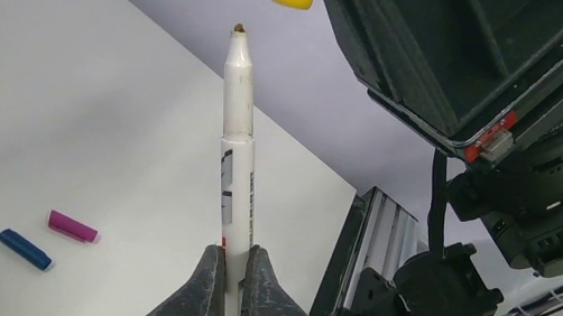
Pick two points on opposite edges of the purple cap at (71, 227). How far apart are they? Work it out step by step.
True size ≈ 4.0 cm
Edge pixels: (49, 217), (95, 239)
Apparent size = √((95 - 49)² + (239 - 217)²) = 51 px
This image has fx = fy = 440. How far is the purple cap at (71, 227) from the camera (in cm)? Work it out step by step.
Distance from the camera = focal length × true size / apparent size = 440 × 4.0 / 51 = 34.5 cm
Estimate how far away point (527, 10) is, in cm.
13.2
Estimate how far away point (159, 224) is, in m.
0.430
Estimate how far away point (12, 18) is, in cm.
49.2
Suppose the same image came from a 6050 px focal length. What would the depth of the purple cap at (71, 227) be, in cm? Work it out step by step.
Distance from the camera = focal length × true size / apparent size = 6050 × 4.0 / 51 = 474.5 cm
